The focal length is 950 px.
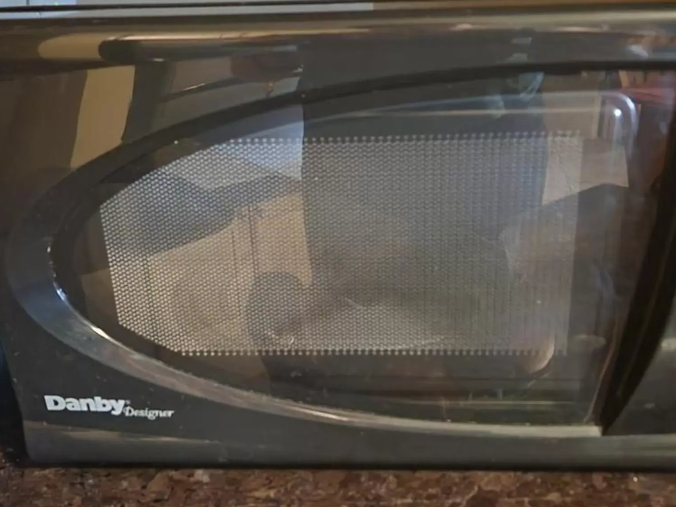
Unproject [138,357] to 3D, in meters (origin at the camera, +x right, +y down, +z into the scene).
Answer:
(-0.13, 0.07, 0.61)

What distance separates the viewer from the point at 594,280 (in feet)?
1.90

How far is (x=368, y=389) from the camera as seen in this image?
24.5 inches

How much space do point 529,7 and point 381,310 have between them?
203mm

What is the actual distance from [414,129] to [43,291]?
250mm

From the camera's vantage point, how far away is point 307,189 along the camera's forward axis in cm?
57

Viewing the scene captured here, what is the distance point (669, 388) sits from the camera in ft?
1.90

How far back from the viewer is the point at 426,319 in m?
0.60

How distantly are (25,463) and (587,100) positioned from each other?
45cm

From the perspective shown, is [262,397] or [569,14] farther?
[262,397]

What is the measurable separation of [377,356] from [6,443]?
29cm

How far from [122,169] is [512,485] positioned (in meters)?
0.32

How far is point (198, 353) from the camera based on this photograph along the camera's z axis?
2.02 ft

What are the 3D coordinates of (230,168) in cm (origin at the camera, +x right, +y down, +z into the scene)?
(-6, -5, 56)

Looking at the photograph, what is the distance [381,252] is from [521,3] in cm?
17

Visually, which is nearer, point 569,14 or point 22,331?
point 569,14

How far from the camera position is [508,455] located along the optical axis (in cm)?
62

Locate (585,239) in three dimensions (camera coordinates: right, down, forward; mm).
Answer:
(147, -8, 568)

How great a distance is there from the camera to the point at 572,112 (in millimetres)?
533

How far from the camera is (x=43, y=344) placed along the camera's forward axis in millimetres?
605
